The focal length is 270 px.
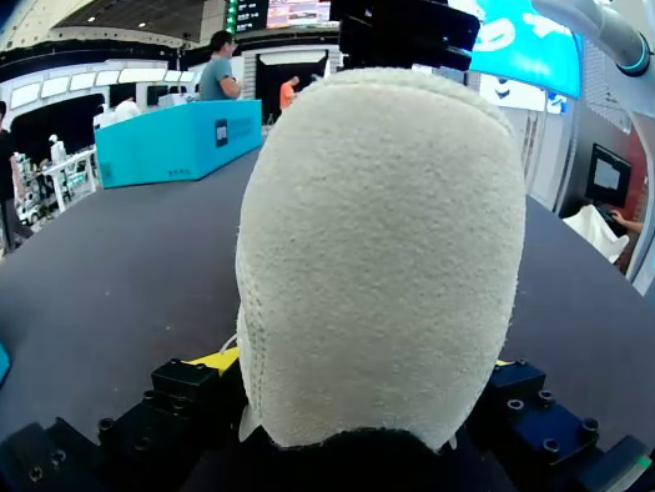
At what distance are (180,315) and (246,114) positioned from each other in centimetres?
57.6

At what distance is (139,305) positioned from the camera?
15.5 cm

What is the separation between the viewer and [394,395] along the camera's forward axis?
4.8cm

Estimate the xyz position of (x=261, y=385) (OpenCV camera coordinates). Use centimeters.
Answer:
(-1.6, 3.3, 5.6)

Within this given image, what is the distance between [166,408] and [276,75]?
18.745 ft

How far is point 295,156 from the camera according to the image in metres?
0.05

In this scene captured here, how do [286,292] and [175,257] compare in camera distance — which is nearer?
[286,292]

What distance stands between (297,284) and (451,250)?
0.093 feet

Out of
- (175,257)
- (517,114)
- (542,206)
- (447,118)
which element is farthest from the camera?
(517,114)

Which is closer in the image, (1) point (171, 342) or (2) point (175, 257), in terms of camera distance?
(1) point (171, 342)

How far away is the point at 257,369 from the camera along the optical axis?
0.06 m

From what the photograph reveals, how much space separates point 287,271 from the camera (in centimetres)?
4.8

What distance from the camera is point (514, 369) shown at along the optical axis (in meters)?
0.06

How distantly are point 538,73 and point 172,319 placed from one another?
162.7cm

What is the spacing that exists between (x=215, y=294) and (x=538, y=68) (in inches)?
63.04

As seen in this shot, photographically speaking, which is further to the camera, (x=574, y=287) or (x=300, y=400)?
(x=574, y=287)

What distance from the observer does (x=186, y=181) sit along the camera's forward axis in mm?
415

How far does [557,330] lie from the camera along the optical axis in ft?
0.43

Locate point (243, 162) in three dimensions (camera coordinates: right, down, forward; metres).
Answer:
(-0.181, -0.176, 0.527)

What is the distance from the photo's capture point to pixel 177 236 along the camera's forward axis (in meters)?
0.24

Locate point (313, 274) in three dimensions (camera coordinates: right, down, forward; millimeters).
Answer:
(-2, 5, 47)

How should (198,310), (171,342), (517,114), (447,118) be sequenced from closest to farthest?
1. (447,118)
2. (171,342)
3. (198,310)
4. (517,114)
